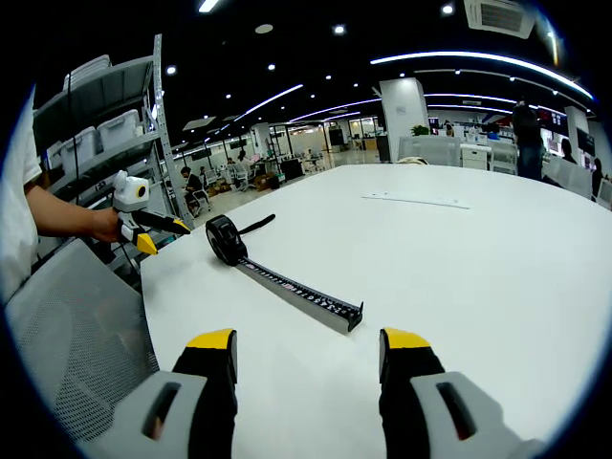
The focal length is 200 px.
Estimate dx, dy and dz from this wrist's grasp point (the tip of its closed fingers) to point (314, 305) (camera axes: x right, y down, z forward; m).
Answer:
(0.001, 0.013, 0.085)

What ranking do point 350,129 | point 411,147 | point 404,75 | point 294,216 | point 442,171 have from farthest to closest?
point 350,129 > point 404,75 > point 411,147 > point 442,171 > point 294,216

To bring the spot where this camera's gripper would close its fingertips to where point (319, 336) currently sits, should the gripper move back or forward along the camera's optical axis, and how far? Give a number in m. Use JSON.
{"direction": "forward", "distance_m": 0.060}

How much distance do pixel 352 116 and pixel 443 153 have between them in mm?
5435

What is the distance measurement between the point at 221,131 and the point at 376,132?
474.5 cm

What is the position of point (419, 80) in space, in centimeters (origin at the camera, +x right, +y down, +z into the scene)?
(307.5, -435.5, 376.5)

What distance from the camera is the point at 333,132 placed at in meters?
5.312

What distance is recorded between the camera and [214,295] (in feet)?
0.901

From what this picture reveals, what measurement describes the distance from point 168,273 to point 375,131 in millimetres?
6279

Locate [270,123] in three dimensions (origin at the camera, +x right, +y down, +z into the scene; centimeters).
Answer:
(-122.8, -351.4, 554.8)

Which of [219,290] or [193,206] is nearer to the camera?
[219,290]

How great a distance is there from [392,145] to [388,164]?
4.532m

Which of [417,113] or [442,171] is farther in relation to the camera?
[417,113]

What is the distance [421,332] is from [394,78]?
240.10 inches

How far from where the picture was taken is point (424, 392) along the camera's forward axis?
1.63 inches

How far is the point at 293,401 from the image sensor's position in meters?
0.125

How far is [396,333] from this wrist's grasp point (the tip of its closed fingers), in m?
0.056

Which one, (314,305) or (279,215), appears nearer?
(314,305)

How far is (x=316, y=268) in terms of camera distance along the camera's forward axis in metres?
0.293

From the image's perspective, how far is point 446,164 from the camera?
0.914 metres

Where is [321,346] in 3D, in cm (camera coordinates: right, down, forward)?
(1.2, 10.6, 17.3)

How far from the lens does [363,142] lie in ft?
17.782

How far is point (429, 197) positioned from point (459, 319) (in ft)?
1.287

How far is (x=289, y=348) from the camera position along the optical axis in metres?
0.177

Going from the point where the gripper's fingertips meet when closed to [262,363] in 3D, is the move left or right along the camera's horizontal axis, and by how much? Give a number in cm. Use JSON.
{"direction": "left", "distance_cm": 4.9}

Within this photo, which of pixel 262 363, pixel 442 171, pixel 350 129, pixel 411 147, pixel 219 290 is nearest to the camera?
pixel 262 363

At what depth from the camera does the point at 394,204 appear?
461 mm
